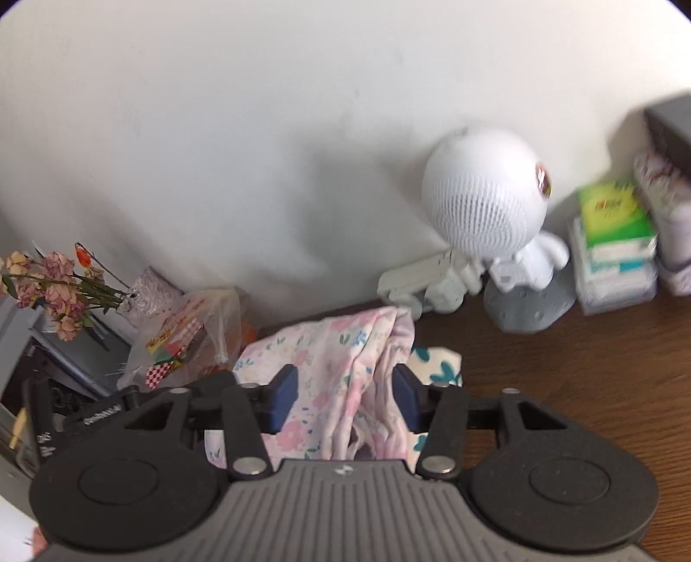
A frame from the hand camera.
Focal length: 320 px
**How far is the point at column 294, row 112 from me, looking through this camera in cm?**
Approx. 23.5 cm.

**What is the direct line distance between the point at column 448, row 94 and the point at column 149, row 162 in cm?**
Approx. 37.6 cm.

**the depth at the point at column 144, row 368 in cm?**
Approx. 40.6 cm.

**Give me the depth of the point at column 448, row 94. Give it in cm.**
Approx. 17.9 cm.

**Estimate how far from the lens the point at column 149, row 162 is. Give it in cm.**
Approx. 35.0 cm.

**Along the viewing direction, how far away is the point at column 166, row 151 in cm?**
Approx. 32.3 cm.

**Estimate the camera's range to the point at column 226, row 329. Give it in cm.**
Approx. 39.7 cm.

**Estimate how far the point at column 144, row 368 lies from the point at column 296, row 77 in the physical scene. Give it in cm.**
Approx. 43.3 cm.

